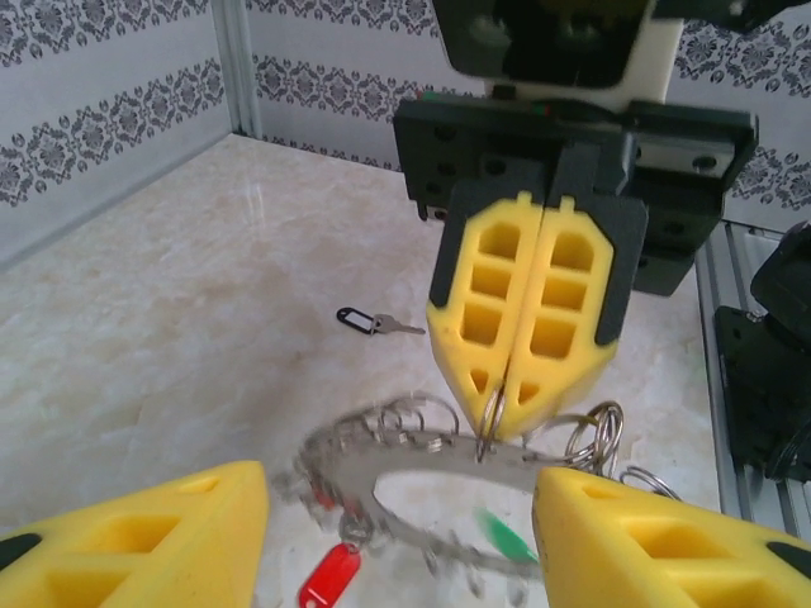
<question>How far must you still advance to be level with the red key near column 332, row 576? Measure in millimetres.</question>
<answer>138 millimetres</answer>
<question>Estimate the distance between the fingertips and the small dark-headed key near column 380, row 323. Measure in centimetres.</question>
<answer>40.0 centimetres</answer>
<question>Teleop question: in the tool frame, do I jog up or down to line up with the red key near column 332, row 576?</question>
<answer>down</answer>
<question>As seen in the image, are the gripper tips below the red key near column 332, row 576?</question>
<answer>no</answer>
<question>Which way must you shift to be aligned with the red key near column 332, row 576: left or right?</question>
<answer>left</answer>
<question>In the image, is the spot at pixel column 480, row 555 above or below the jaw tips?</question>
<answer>below</answer>
